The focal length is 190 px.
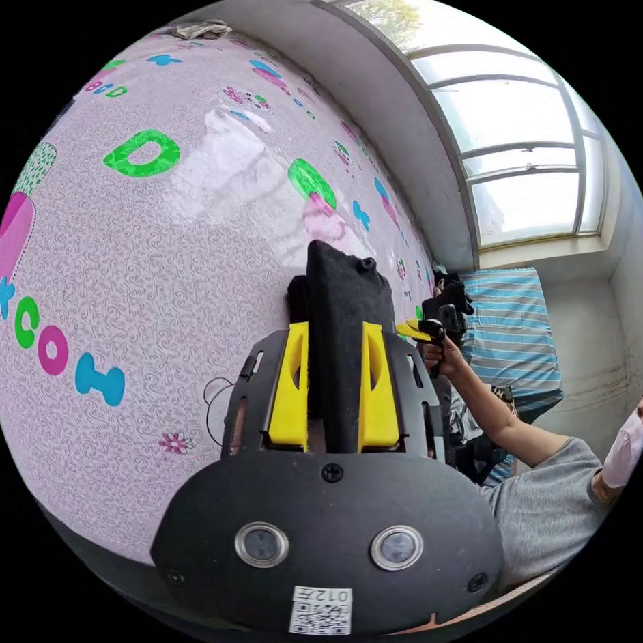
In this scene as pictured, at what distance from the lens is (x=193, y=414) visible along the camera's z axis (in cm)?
11.6

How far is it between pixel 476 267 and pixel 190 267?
1791mm

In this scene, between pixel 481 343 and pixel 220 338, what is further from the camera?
pixel 481 343

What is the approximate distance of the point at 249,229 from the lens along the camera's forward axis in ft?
0.587

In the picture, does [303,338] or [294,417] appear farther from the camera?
[303,338]

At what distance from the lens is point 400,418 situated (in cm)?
6.4

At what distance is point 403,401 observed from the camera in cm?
7.1

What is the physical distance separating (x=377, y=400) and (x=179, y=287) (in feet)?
0.505

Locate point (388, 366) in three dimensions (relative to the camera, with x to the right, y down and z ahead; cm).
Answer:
(3.2, 2.1, 8.6)

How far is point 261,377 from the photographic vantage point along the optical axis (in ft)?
0.271

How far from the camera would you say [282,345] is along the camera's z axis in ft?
0.331

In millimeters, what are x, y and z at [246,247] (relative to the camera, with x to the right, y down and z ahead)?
(-74, -73, 174)

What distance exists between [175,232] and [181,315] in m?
0.070

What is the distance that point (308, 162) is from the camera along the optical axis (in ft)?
0.910

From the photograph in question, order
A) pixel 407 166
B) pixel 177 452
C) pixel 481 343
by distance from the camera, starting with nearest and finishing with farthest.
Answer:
pixel 177 452, pixel 407 166, pixel 481 343

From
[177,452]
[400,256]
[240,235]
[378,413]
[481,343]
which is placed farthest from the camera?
[481,343]

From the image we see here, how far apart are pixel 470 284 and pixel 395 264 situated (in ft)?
3.890

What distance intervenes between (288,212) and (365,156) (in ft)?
2.035

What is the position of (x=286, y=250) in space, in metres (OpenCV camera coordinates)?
(-0.041, -0.083, 0.214)

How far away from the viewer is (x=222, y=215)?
15.6 cm

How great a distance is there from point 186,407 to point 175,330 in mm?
57

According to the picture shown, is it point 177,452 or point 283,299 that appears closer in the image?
point 177,452

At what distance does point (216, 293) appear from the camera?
0.147 meters
